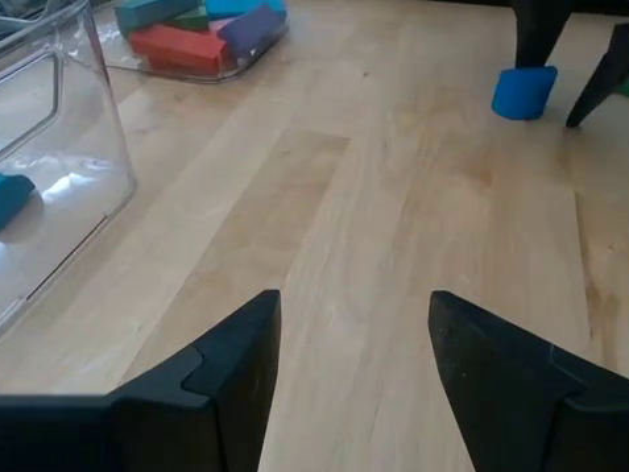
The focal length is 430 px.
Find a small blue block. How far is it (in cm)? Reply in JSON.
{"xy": [524, 87], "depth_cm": 28.5}
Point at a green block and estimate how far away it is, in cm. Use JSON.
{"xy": [193, 21], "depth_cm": 36.6}
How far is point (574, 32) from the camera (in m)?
0.394
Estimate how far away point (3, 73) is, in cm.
16.0
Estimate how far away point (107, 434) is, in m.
0.036
